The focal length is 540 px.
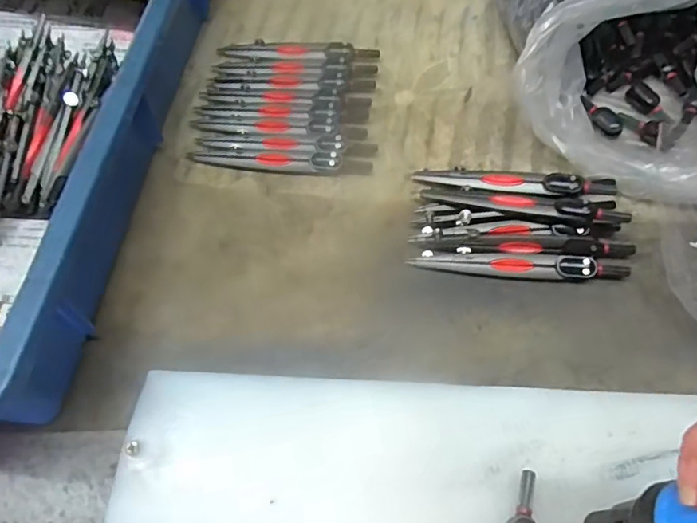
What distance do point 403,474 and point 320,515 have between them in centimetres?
4.6

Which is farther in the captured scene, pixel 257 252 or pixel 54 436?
pixel 257 252

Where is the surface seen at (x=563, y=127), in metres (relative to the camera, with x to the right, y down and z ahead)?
(0.138, -0.086, 0.346)

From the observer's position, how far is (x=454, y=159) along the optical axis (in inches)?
15.23

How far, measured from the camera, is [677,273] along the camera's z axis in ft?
1.09

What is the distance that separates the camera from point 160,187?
379 millimetres

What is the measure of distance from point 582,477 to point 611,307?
0.11 metres

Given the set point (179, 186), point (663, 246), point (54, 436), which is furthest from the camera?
point (179, 186)

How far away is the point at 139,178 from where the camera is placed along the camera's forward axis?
0.37 meters

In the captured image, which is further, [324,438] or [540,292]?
[540,292]

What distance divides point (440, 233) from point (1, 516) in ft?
0.94

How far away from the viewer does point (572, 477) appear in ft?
0.87

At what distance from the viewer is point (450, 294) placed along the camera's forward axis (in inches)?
12.94

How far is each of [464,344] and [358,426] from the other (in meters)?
0.08

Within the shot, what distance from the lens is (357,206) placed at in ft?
1.22

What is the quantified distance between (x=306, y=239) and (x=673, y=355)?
0.753 ft

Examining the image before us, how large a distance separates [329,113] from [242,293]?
149 mm

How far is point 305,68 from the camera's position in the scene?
1.394 ft

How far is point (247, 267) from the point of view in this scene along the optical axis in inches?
13.68

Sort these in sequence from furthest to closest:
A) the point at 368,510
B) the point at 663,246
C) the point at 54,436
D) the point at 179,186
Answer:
the point at 179,186 > the point at 663,246 > the point at 54,436 > the point at 368,510

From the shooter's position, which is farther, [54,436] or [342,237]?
[342,237]

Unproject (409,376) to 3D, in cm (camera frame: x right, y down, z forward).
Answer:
(3.4, 6.5, 30.4)

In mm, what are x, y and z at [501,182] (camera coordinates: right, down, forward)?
(100, -52, 353)
